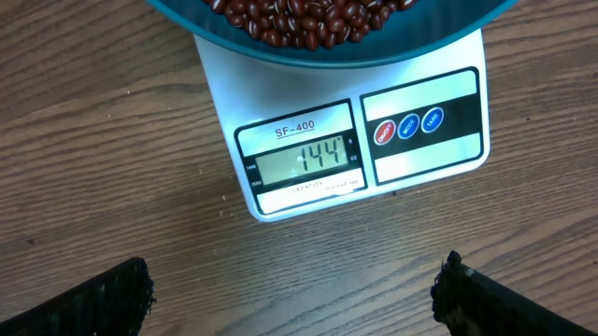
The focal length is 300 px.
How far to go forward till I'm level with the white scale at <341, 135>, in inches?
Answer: Close to 3.8 inches.
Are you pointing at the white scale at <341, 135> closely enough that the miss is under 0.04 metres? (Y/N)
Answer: Y.
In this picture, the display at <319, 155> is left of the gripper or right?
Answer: Right.
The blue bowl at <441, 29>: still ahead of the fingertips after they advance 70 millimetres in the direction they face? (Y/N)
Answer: N.
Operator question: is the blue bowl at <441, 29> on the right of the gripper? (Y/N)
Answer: Y.
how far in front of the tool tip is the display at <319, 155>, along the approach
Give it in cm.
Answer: Looks like 9.4 centimetres.
